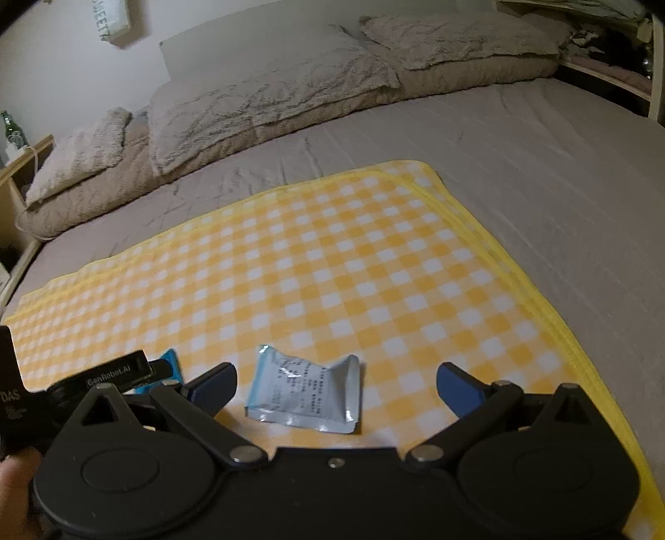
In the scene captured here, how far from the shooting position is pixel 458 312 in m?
0.279

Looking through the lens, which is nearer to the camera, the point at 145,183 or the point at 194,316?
the point at 194,316

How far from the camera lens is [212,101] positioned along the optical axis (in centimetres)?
65.5

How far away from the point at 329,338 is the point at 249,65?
2.754 feet

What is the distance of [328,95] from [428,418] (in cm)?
76.6

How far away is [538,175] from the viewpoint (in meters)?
0.404

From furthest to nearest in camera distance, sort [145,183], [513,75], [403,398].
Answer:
[513,75] > [145,183] > [403,398]

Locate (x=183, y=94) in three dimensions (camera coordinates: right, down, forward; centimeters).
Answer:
(-44.4, -55.7, 67.3)

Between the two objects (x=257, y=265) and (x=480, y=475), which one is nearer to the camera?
(x=480, y=475)

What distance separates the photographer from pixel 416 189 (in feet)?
1.408

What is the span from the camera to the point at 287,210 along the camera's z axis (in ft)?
1.481

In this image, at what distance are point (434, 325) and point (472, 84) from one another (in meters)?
0.860

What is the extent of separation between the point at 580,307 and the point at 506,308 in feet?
0.286

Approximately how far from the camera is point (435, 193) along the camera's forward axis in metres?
0.417

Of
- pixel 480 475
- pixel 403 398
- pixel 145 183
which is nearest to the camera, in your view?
pixel 480 475

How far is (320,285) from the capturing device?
338 mm

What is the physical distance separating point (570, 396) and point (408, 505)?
63mm

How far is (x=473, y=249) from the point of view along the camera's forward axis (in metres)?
0.332

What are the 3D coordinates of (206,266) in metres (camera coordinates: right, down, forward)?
(-0.185, -0.032, 0.404)

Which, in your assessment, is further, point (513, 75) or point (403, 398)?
point (513, 75)

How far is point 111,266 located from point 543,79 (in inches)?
54.67

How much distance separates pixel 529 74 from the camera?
0.724m

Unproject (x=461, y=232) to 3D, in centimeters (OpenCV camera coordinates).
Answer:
(14.9, -6.9, 35.3)
